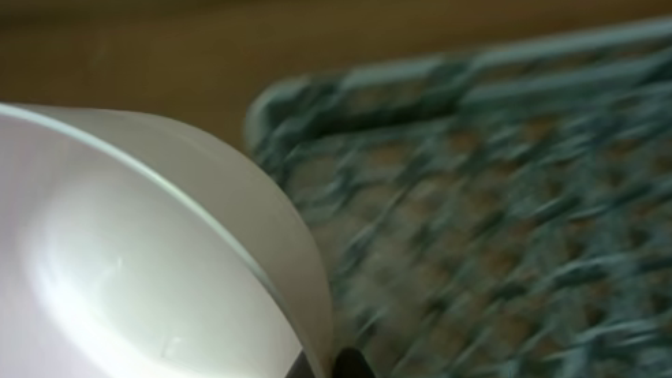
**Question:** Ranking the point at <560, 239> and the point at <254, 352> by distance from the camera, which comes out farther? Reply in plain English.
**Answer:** The point at <560, 239> is further away.

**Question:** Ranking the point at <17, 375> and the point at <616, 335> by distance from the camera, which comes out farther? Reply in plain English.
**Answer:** The point at <616, 335> is further away.

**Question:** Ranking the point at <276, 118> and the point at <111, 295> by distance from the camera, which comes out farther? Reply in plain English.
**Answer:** The point at <276, 118> is further away.

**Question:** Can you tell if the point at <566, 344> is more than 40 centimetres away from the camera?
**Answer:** Nope.

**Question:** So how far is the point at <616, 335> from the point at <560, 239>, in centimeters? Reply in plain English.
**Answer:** It comes to 8.1 centimetres.

